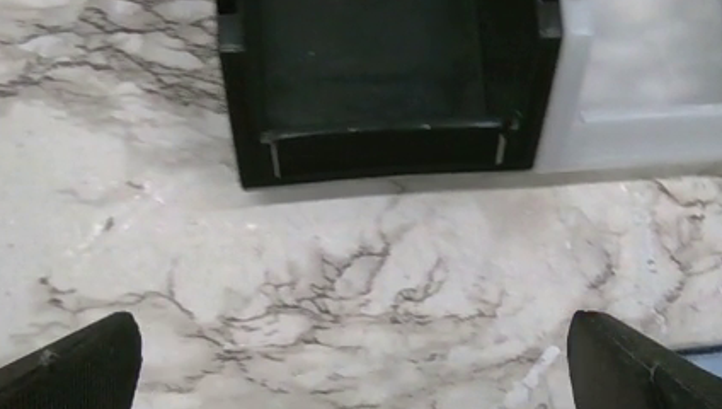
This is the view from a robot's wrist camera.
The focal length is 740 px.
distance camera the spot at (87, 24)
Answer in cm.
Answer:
Roughly 32.9 cm.
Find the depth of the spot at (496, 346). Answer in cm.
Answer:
Roughly 32.4 cm.
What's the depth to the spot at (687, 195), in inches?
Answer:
Roughly 13.3 in.
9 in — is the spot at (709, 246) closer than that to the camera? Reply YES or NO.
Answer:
NO.
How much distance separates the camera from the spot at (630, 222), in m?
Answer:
Roughly 0.334 m.
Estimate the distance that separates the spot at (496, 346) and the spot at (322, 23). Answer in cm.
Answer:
Roughly 16.3 cm.
